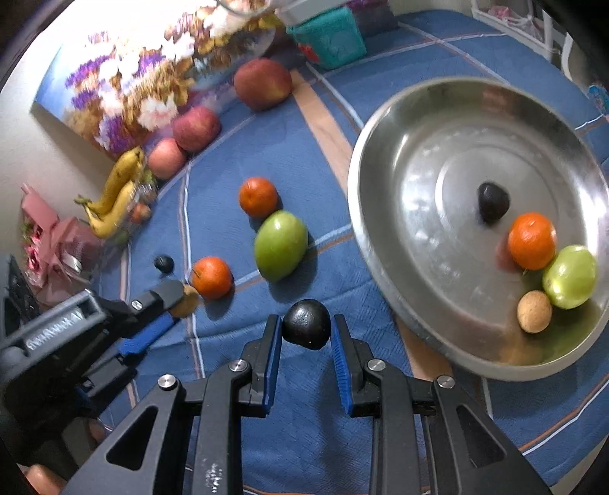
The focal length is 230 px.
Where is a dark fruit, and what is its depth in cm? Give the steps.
Pixel: (307, 325)
Opposite edges: (300, 345), (316, 300)
Size in pixels = √((316 − 300)² + (345 − 300)²) = 48 px
True size ≈ 2.6 cm
Distance from the camera = focal length × true size ÷ size in pixels = 230 × 2.6 ÷ 48 = 12.5 cm
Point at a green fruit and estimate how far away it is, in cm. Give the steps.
Pixel: (280, 245)
Opposite edges: (260, 274), (297, 218)
Size in pixels = √((297 − 260)² + (274 − 218)²) = 67 px
True size ≈ 5.0 cm
Distance from the camera = focal length × true size ÷ size in pixels = 230 × 5.0 ÷ 67 = 17.2 cm
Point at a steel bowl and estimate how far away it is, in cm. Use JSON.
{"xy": [445, 270], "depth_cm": 13.5}
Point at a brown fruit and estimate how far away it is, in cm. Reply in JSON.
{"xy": [263, 83], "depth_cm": 22.6}
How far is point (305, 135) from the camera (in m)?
0.214
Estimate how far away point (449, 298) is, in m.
0.128
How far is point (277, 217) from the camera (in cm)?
17.0
